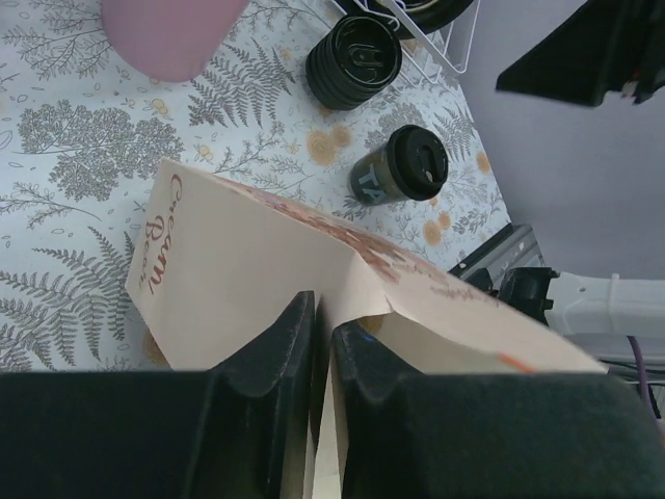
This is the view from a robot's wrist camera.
Operator: Distance between pixel [69, 98] and pixel [610, 253] please
[mm] A rough figure will do.
Robot: about 813 millimeters
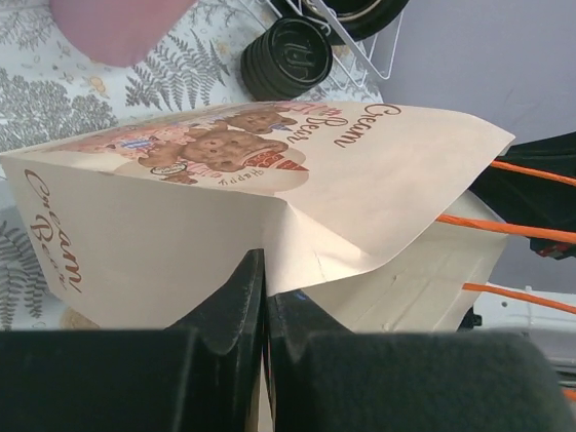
Operator: Distance between pixel [542, 122] and pixel [225, 165] please
[mm] A rough figure will do.
Robot: about 668 millimeters
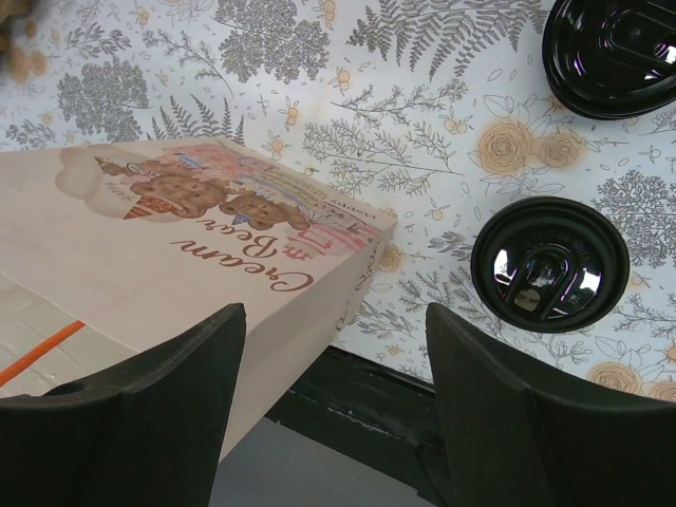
Operator: Distance between pixel [645, 100] and pixel [113, 294] please
[mm] A rough figure will do.
Robot: about 296 millimeters
